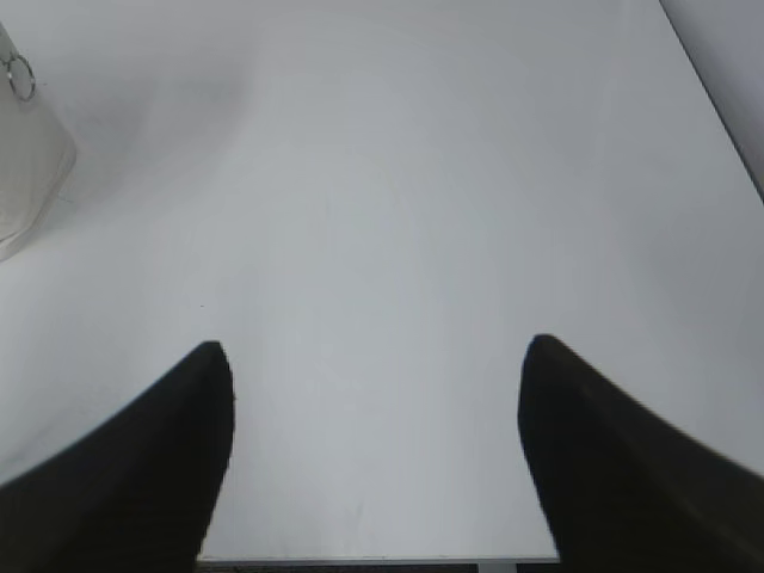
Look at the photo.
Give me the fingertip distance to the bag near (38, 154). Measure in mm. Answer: Close to 336 mm.
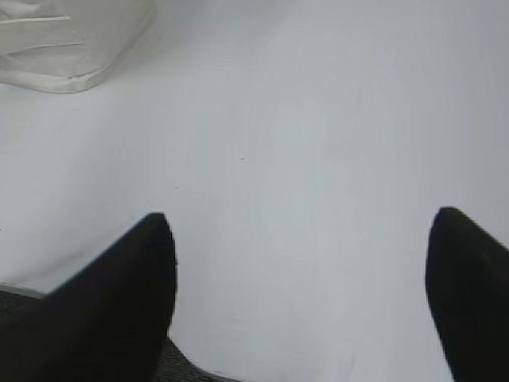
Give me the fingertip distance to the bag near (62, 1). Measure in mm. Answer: Close to 271 mm.
